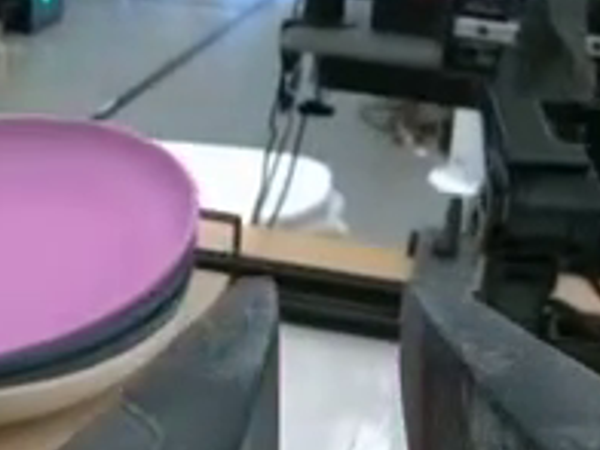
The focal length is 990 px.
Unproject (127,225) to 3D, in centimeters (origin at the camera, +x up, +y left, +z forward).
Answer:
(0.0, 8.0, 45.4)

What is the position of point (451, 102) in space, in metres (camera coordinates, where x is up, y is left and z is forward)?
(0.132, -0.160, 1.061)

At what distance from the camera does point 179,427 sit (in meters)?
0.07

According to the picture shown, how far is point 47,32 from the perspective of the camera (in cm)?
462.1

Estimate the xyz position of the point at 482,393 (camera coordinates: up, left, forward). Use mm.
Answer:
(-13, -14, 78)

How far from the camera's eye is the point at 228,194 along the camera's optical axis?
147.1 centimetres

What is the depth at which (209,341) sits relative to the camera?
8.9 cm

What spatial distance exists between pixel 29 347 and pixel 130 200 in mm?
116

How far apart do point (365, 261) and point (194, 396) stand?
0.79 meters

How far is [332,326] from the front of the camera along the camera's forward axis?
0.78m

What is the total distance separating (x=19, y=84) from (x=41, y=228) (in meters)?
3.57

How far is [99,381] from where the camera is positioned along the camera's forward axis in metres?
0.38

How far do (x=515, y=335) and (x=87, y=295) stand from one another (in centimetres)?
34.9

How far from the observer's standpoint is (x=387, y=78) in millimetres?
1072

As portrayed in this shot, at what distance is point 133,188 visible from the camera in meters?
0.47

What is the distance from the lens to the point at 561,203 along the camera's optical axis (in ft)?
2.31
